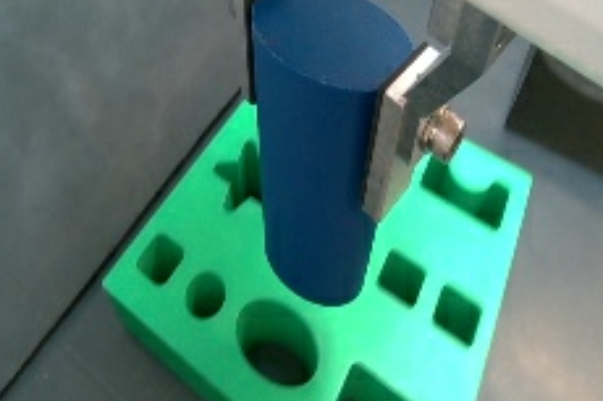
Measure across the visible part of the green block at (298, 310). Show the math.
True size ≈ 24.0 cm
Edges: (118, 263), (485, 360)
Apparent size = sqrt((485 - 118)^2 + (360 - 263)^2) = 380 px
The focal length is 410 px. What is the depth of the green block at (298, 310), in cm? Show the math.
Distance from the camera = focal length * true size / apparent size = 410 * 24.0 / 380 = 25.9 cm
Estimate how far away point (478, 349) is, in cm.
25.0
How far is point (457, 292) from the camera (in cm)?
27.0
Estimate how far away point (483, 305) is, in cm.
26.4
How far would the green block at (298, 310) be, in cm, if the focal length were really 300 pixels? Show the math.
Distance from the camera = focal length * true size / apparent size = 300 * 24.0 / 380 = 18.9 cm
